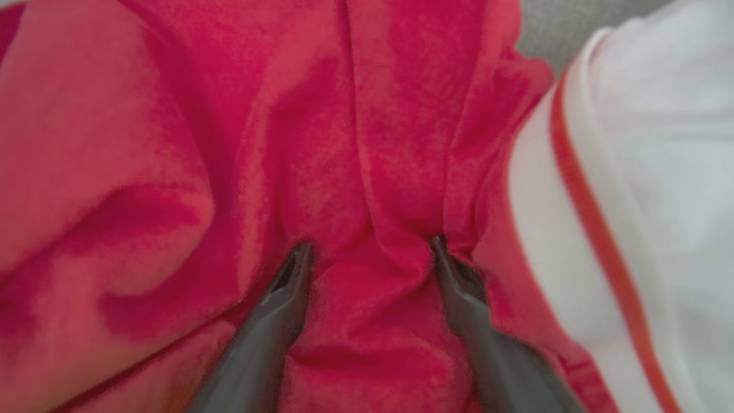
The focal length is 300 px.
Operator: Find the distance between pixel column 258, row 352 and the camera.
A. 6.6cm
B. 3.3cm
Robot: A
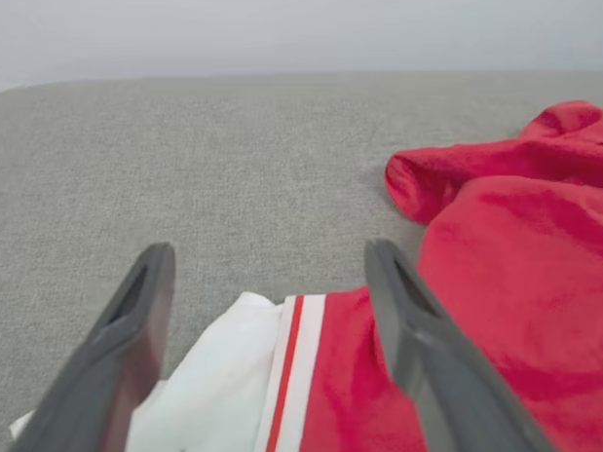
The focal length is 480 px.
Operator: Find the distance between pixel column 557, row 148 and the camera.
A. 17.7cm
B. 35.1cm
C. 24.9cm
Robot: C
